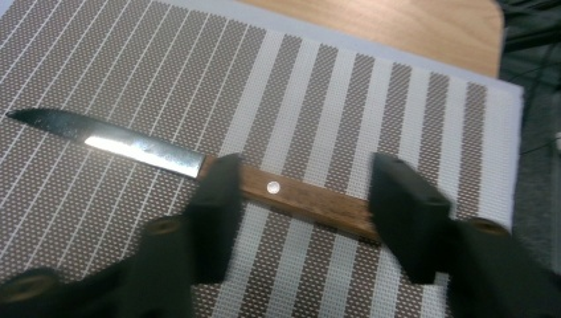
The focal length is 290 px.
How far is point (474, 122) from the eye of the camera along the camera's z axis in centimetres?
16.1

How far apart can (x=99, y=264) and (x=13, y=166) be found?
6.8 centimetres

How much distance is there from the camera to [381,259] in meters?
0.14

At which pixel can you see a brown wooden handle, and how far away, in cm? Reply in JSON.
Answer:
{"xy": [298, 195], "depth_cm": 13.0}

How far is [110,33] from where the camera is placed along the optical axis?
16.9 cm

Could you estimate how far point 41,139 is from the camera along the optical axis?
0.483 feet

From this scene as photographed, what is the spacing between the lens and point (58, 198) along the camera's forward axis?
0.454 ft

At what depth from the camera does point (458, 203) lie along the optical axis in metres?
0.15

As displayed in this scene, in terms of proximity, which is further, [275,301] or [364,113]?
[364,113]

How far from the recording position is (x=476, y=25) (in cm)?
21.2

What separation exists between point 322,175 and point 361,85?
5.9cm

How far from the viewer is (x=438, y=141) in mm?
156

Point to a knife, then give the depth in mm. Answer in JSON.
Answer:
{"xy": [142, 146], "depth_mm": 148}

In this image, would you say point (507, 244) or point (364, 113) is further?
point (364, 113)

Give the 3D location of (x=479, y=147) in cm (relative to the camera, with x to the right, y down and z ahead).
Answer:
(10.9, -0.6, 15.6)

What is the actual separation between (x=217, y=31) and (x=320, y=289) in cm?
15.3

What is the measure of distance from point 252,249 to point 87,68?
0.448 ft

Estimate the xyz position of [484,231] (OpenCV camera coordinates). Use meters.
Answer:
(0.047, 0.017, 0.065)

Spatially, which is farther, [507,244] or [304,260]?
[304,260]

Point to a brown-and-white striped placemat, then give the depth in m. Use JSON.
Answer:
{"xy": [298, 85], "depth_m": 0.163}
